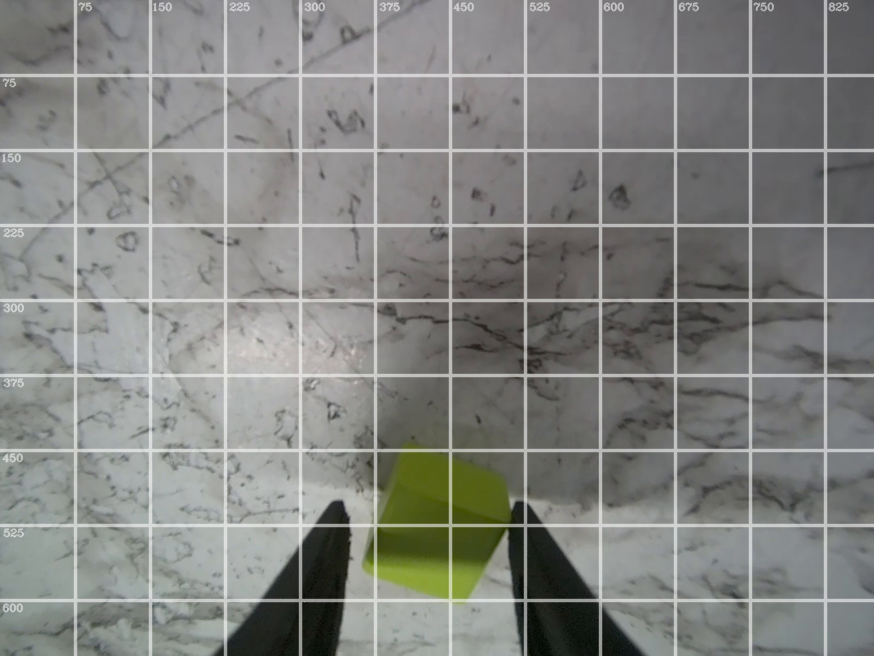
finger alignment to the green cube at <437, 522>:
right 0.1 inches and up 0.2 inches
